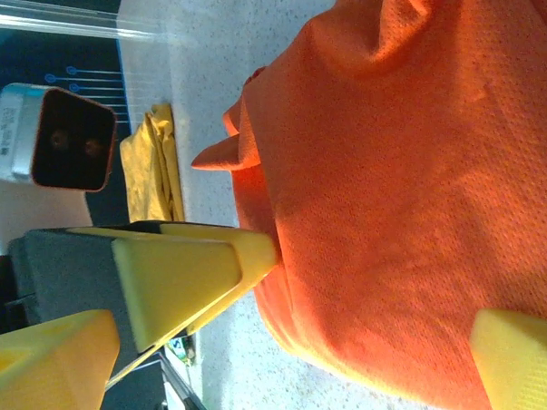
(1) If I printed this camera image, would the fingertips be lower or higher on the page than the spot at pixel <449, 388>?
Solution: Higher.
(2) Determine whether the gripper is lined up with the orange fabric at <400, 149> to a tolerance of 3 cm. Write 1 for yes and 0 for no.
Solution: 0
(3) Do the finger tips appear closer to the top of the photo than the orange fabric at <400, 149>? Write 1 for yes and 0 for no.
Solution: 0.
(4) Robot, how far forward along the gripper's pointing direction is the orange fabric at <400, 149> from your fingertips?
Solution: Roughly 4.5 cm.
